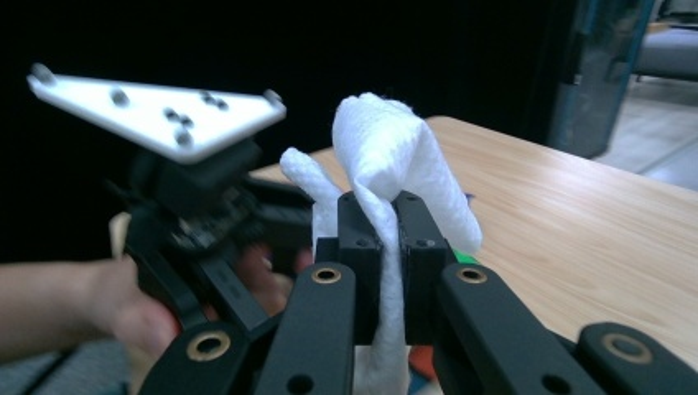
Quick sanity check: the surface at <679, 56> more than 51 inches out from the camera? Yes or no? yes
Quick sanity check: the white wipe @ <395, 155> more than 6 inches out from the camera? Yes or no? no
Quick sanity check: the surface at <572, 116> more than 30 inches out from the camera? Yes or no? yes
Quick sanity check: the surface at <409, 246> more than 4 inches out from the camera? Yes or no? no
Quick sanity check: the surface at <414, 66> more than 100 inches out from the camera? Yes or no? no
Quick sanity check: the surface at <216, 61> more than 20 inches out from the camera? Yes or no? yes
